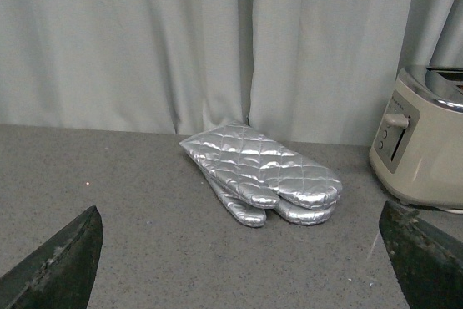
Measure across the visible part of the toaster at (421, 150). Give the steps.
Actual size ≈ 22.7 cm
Opposite edges: (421, 66), (421, 205)
Size in pixels = 205 - 66 = 139 px
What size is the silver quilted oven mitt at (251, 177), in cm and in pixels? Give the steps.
Actual size ≈ 27.6 cm
Opposite edges: (182, 141), (327, 218)
Size in pixels = √((327 - 182)² + (218 - 141)²) = 164 px
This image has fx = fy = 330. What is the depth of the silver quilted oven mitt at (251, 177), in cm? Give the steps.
Distance = focal length · actual size / size in pixels = 330 · 27.6 / 164 = 55.5 cm
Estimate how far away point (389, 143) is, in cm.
54.0
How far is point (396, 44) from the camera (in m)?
0.562
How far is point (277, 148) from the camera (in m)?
0.595
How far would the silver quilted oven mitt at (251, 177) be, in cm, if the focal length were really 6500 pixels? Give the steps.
Distance = focal length · actual size / size in pixels = 6500 · 27.6 / 164 = 1093.9 cm
